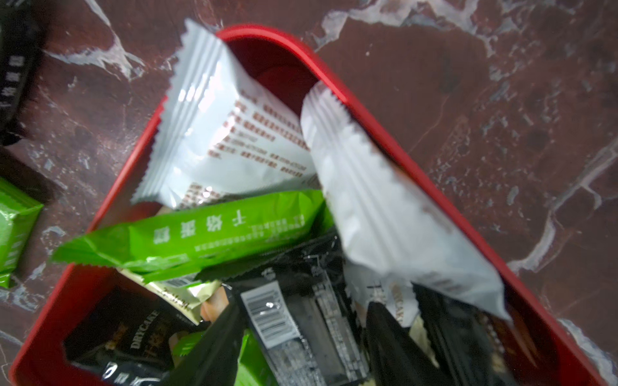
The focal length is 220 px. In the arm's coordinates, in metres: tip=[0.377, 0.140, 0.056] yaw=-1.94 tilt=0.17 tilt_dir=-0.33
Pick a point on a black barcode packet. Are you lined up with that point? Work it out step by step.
Black barcode packet: at (277, 317)
Going straight down, the gripper lands at: (304, 313)
Error right in the picture ~ -0.010 m
Error up in the picture ~ 0.011 m
Picture right, in the arm's axes = (cos(yaw), sin(yaw)) = (cos(-1.94), sin(-1.94)) = (-0.361, -0.933)
Picture up, in the arm's axes = (-sin(yaw), cos(yaw)) = (0.933, -0.361)
Move = error right * picture right + error up * picture up = -0.010 * (-0.361, -0.933) + 0.011 * (0.933, -0.361) = (0.014, 0.005) m
Goal = tip + move = (0.377, 0.140) + (0.014, 0.005) = (0.391, 0.145) m
Length of the move = sqrt(0.014**2 + 0.005**2) = 0.015 m
Lined up (within 0.02 m)? 0.015 < 0.02, so yes
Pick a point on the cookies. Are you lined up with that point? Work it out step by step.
Cookies: at (230, 230)
Going straight down, the gripper lands at: (304, 313)
Error right in the picture ~ -0.025 m
Error up in the picture ~ 0.044 m
Picture right, in the arm's axes = (cos(yaw), sin(yaw)) = (cos(-1.94), sin(-1.94)) = (-0.361, -0.933)
Picture up, in the arm's axes = (-sin(yaw), cos(yaw)) = (0.933, -0.361)
Move = error right * picture right + error up * picture up = -0.025 * (-0.361, -0.933) + 0.044 * (0.933, -0.361) = (0.050, 0.007) m
Goal = tip + move = (0.377, 0.140) + (0.050, 0.007) = (0.427, 0.147) m
Length of the move = sqrt(0.050**2 + 0.007**2) = 0.050 m
Lined up (within 0.02 m)? 0.050 >= 0.02, so no
